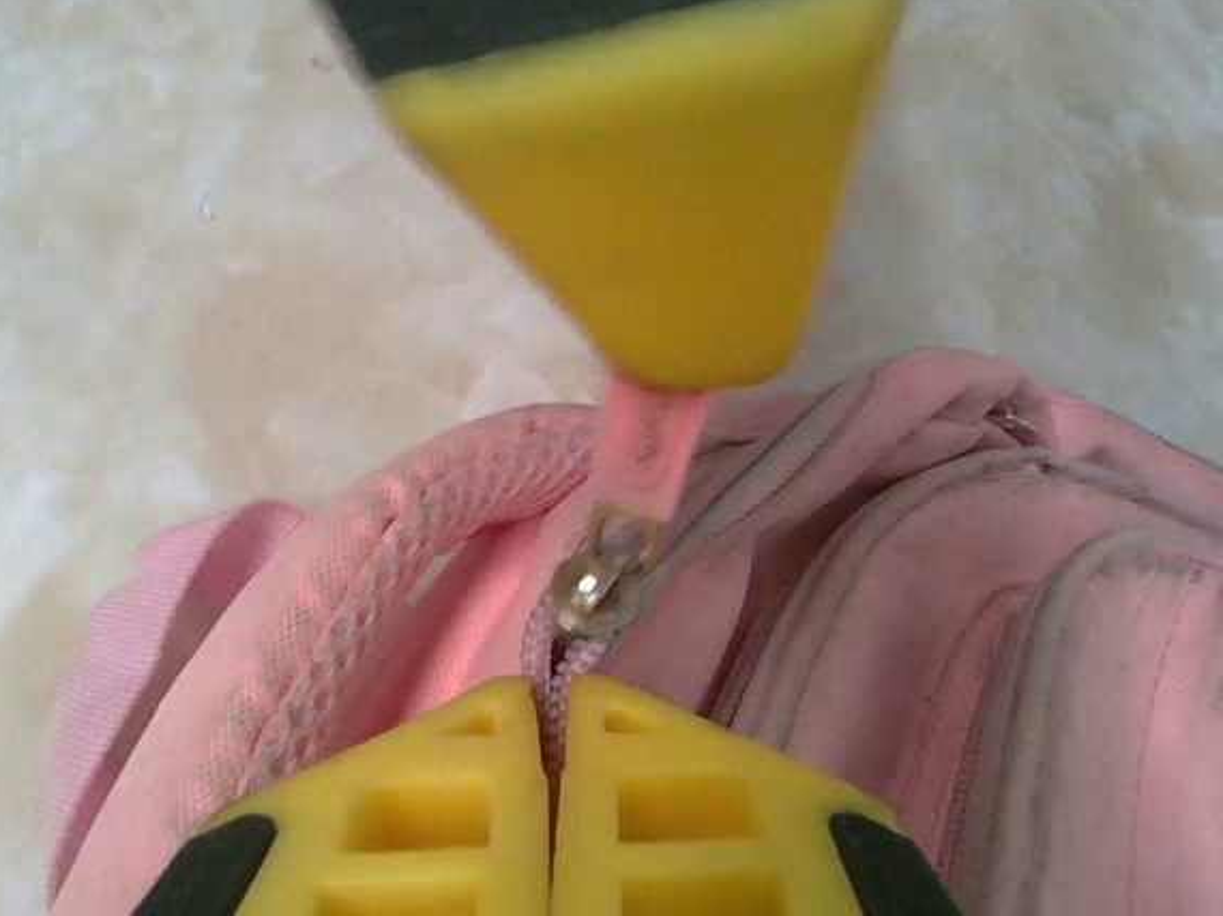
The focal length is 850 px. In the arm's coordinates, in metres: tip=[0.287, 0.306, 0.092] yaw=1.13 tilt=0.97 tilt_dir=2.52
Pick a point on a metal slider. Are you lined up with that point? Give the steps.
Metal slider: pixel (591, 586)
Spot straight below the gripper: (434, 785)
Gap right in the image: about 0.004 m
Gap up in the image: about 0.014 m
Image right, in the arm's axes = (cos(yaw), sin(yaw)) = (cos(1.13), sin(1.13)) = (0.427, 0.904)
Image up, in the arm's axes = (-sin(yaw), cos(yaw)) = (-0.904, 0.427)
Move = gap right * image right + gap up * image up = 0.004 * (0.427, 0.904) + 0.014 * (-0.904, 0.427) = (-0.011, 0.010) m
New position = tip + move = (0.287, 0.306) + (-0.011, 0.010) = (0.276, 0.316) m
Distance to move = sqrt((-0.011)^2 + 0.010^2) = 0.015 m
Lined up (within 0.02 m)? 0.015 < 0.02, so yes
